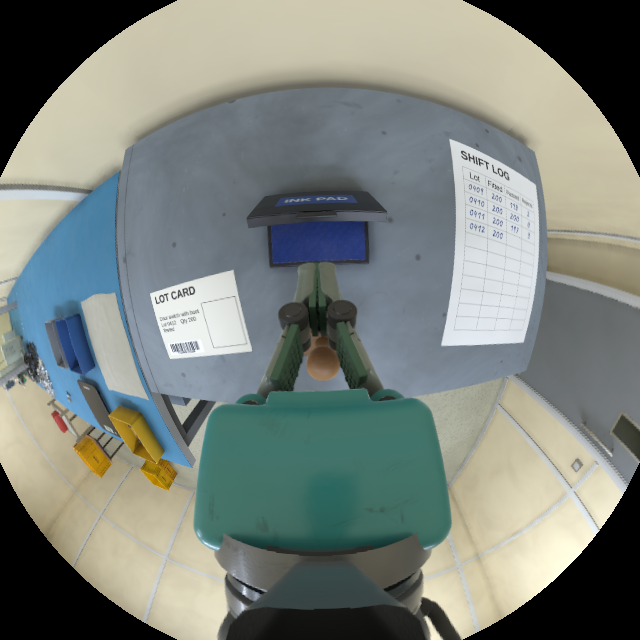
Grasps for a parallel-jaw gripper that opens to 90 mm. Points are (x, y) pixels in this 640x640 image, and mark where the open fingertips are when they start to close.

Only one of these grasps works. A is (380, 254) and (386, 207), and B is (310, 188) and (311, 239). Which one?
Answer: B

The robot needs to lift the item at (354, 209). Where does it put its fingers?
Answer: [[315, 189], [317, 238]]

